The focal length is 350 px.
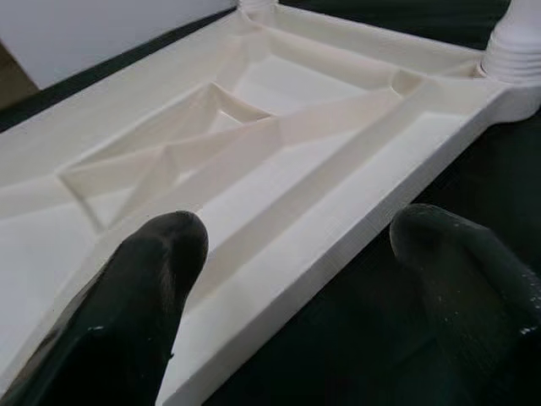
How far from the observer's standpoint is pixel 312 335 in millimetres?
169

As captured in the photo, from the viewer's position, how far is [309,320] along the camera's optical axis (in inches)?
6.84

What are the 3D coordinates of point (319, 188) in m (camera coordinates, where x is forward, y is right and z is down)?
(0.207, 0.027, -0.008)

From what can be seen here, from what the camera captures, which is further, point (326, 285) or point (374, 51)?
point (374, 51)

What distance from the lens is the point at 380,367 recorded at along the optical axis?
15.5 cm

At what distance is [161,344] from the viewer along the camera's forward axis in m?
0.07

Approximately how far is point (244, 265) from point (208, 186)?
6.1cm

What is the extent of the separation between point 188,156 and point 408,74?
0.17 metres

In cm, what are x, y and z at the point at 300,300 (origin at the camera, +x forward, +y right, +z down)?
(17.2, 1.3, 5.0)

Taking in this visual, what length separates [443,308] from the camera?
0.08 m

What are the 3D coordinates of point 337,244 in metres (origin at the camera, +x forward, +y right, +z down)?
(0.170, 0.032, 0.021)

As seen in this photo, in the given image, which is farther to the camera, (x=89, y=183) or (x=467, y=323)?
(x=89, y=183)

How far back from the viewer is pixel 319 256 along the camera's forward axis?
0.17 metres

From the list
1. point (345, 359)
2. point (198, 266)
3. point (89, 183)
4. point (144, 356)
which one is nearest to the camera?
point (144, 356)

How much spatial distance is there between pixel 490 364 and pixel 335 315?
0.373 ft

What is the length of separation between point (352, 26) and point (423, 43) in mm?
64

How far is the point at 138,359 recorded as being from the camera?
62mm

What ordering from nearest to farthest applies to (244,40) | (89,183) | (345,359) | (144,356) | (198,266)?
(144,356) → (198,266) → (345,359) → (89,183) → (244,40)

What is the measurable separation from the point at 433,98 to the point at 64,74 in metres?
0.45

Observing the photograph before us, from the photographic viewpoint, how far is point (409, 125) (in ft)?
0.75

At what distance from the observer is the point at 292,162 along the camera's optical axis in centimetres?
23.5

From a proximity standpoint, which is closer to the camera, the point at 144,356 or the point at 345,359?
the point at 144,356

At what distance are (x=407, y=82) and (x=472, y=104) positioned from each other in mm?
51
